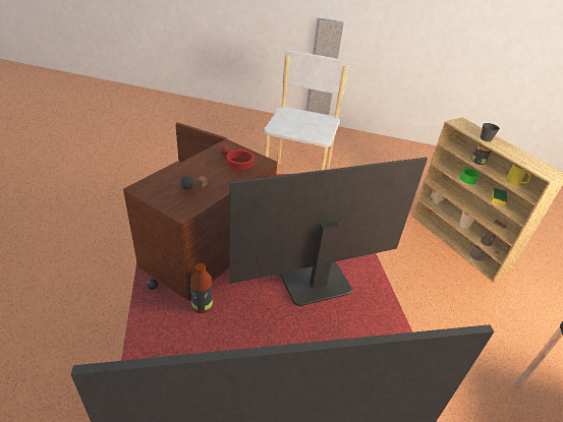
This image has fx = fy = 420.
### From this vantage point, how far off is the monitor seen at <318, 224>?
approx. 1.29 m

### Estimate depth: point <207, 262>.
approx. 1.36 m

### Let me check the distance from the bottle seen at <201, 290> to the monitor seen at <318, 224>.
approx. 0.41 m

### Answer this for the image: point <496, 310> closer to the camera than the bottle seen at <201, 290>? Return a boolean.
false

### Point <368, 257> and point <212, 317>: which of them is farther from the lens?
point <368, 257>

### How far into the scene is point <273, 272>, counting from the camera?
approx. 1.35 m

### i need the depth for point <202, 296>
approx. 1.28 m

### How far away from the viewer does point <251, 277> sit?
approx. 1.33 m

